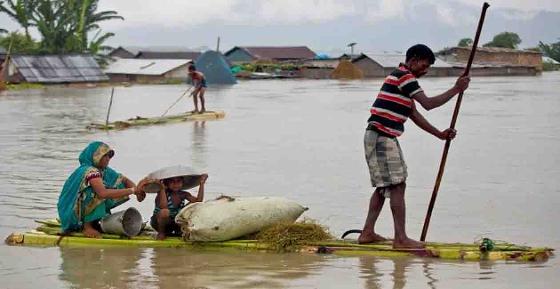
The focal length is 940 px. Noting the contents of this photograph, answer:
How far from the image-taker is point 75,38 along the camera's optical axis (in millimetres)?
41719

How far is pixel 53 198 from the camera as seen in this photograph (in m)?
8.43

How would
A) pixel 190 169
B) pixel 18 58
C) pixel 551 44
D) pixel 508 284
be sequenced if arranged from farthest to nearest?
pixel 551 44
pixel 18 58
pixel 190 169
pixel 508 284

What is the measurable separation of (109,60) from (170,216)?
41.7 metres

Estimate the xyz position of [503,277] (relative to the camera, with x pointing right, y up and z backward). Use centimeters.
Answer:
(121, -72, -507)

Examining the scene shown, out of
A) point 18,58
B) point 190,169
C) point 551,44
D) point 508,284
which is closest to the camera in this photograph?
point 508,284

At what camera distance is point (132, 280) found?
5.21 metres

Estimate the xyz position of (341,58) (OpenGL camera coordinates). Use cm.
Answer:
(381, 539, -5866)

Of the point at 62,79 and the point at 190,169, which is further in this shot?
the point at 62,79

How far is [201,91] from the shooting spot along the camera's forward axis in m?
17.8

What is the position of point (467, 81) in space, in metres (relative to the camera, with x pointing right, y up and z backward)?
(1.04, 0.35, -5.21)

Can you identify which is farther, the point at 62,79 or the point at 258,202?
the point at 62,79

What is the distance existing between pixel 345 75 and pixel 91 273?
147ft

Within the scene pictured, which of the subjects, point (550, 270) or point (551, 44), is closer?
point (550, 270)

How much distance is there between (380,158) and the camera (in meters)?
5.37

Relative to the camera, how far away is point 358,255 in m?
5.51

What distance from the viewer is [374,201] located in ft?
18.3

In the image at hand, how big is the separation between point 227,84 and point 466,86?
36400 millimetres

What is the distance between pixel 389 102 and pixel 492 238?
1.80 meters

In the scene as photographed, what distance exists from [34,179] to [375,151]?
209 inches

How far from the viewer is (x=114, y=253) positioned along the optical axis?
579 centimetres

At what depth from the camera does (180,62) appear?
4634cm

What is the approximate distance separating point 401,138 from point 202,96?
4505mm
